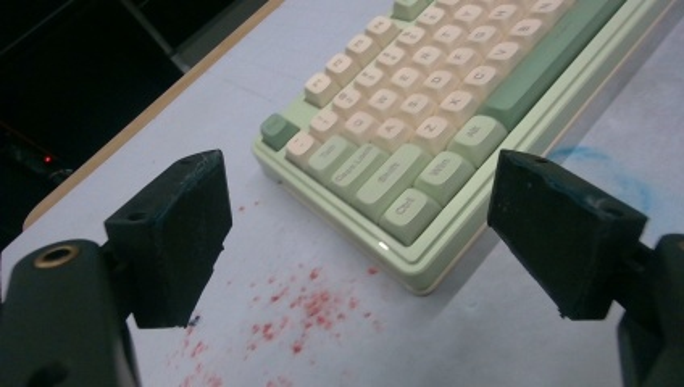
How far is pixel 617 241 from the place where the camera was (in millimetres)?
70

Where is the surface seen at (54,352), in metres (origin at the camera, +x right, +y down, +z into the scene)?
(-0.040, 0.022, 0.048)

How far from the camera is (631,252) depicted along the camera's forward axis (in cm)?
7.2

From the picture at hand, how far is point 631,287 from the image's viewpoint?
0.229 feet

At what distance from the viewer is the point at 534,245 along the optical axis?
90 millimetres

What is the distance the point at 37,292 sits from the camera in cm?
5.7

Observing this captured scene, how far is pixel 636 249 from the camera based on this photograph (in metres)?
0.071

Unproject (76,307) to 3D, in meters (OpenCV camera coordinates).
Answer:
(-0.042, 0.018, 0.055)

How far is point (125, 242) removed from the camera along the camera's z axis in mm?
69

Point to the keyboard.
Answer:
(402, 136)

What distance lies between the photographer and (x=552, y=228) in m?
0.083
